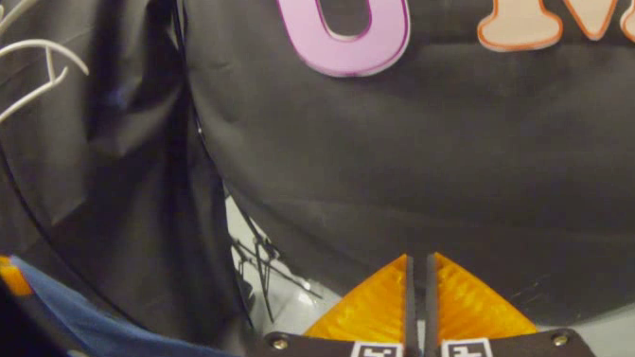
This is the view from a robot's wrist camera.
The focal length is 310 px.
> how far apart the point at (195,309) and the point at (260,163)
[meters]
roughly 0.627 meters
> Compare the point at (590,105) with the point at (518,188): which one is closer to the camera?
the point at (590,105)
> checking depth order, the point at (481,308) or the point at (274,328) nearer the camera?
the point at (481,308)
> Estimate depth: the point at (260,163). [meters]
roughly 0.711 meters
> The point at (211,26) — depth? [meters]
roughly 0.595 meters
